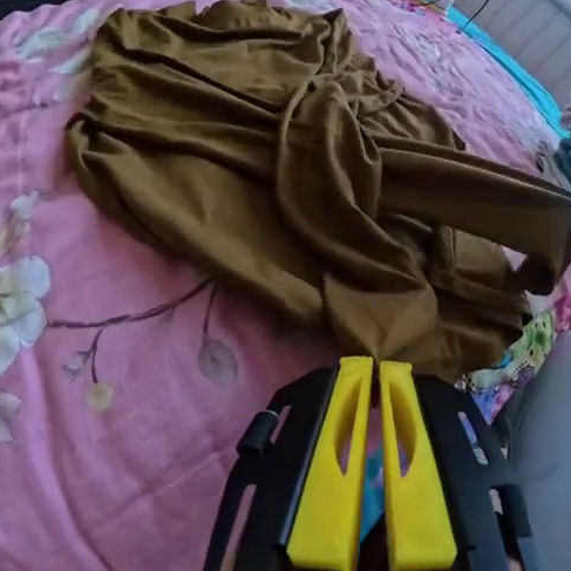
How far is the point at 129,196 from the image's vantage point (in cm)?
26.6

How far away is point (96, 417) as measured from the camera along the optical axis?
0.668ft

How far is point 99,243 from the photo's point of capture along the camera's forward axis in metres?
0.255

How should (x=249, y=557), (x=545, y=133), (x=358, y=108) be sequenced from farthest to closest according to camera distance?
(x=545, y=133)
(x=358, y=108)
(x=249, y=557)

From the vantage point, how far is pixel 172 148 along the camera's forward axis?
30.6 cm

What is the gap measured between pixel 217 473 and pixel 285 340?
10.9cm

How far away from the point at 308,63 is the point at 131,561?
0.593m

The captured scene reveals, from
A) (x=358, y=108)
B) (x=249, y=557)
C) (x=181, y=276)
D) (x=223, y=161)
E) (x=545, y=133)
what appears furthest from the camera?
(x=545, y=133)

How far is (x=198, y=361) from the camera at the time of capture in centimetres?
23.4

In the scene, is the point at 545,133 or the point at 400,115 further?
the point at 545,133

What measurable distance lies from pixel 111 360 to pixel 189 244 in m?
0.102

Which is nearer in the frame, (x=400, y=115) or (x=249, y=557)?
(x=249, y=557)

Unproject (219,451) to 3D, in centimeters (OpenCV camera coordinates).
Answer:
(-5.0, 11.0, 21.1)

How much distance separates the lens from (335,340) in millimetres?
263

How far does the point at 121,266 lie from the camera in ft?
0.828

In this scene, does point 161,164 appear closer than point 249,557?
No

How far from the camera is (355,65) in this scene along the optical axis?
47.8cm

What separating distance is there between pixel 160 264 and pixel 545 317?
49.3 cm

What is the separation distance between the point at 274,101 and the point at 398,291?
0.898ft

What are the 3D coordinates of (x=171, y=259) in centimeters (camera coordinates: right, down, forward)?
(-9.0, -2.2, 26.3)

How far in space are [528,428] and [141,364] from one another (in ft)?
1.534

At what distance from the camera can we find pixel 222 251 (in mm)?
266

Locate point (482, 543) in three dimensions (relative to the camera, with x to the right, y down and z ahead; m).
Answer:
(0.037, 0.051, 0.044)
